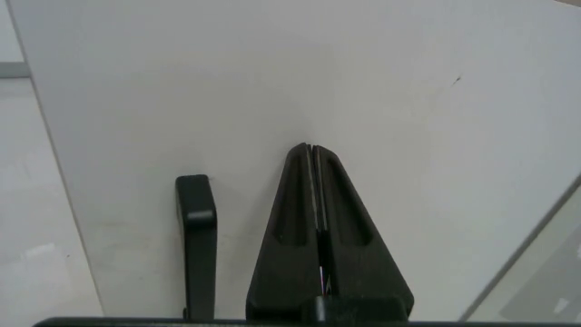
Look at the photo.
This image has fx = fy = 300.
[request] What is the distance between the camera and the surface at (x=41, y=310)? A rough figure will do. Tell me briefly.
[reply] I'd estimate 73 cm.
